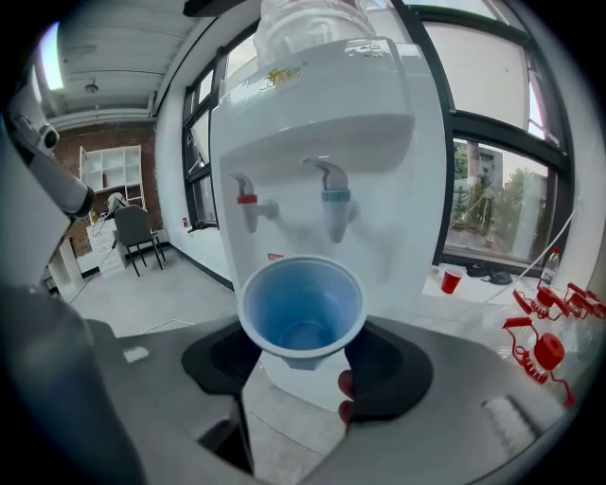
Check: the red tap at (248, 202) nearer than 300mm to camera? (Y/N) Y
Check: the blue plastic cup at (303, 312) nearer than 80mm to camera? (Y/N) N
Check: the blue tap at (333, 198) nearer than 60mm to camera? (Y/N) N
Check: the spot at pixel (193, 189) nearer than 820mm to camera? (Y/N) N
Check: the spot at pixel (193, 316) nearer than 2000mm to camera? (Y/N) Y
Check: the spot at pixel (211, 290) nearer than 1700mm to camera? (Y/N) Y
